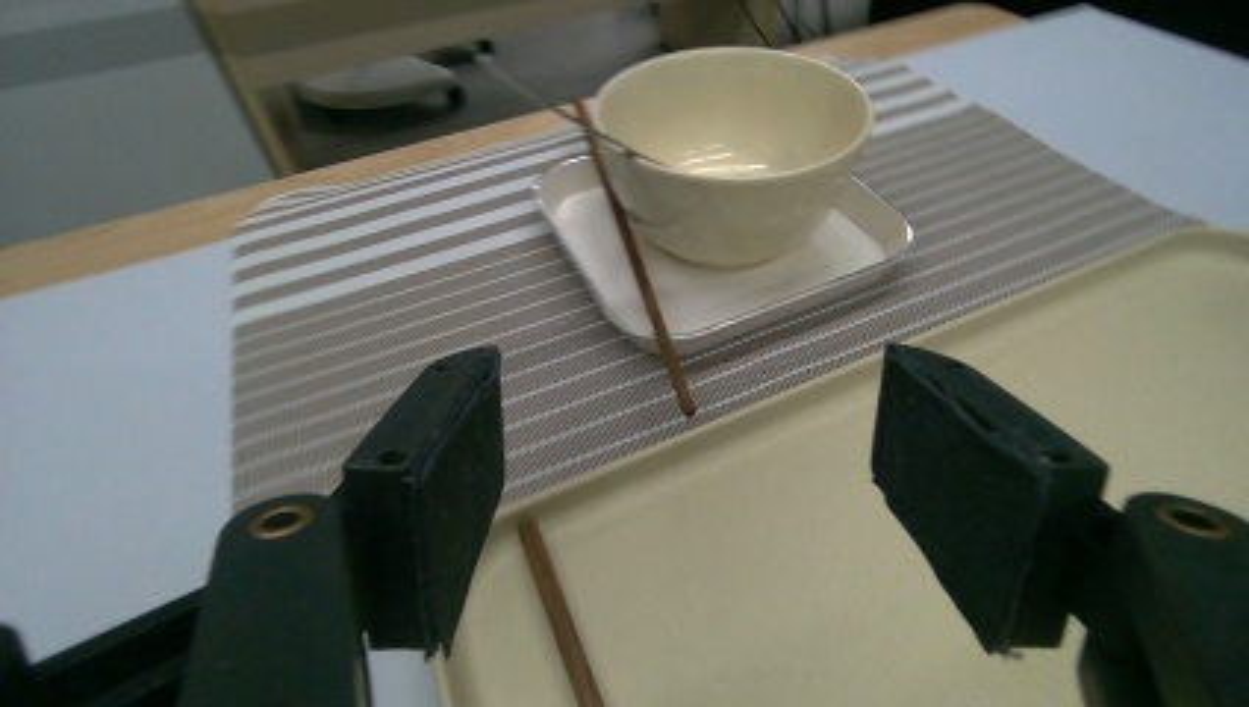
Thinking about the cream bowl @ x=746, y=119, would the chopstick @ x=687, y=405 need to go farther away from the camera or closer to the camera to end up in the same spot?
farther
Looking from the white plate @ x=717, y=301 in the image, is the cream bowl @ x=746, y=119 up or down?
up
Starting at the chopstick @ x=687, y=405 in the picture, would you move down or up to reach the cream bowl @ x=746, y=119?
up
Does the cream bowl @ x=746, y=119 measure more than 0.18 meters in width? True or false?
false
